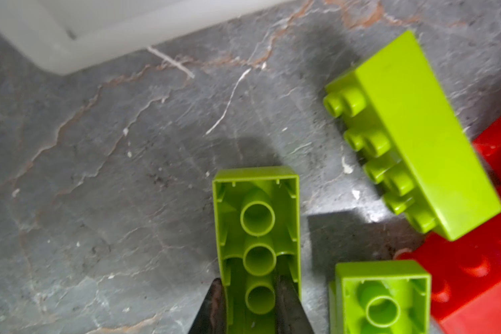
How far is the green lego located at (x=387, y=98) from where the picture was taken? 0.070 m
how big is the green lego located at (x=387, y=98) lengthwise 0.063 m
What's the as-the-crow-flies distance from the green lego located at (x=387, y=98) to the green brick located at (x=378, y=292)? 0.068 m
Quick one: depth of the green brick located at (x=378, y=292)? 0.087 m
